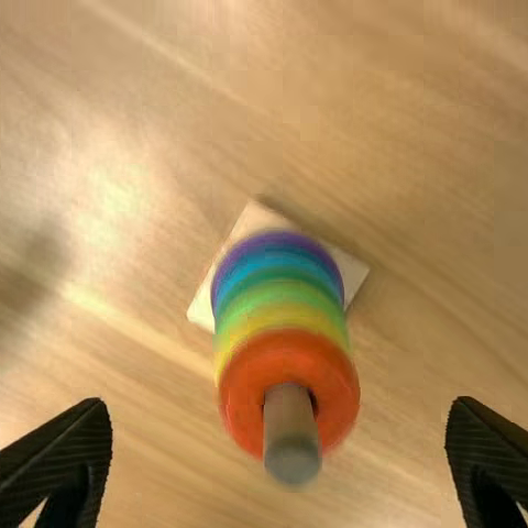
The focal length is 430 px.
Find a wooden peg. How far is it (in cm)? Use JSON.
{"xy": [290, 424], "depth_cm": 11.0}
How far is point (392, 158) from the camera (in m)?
0.268
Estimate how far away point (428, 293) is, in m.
0.284
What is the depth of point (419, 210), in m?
0.274
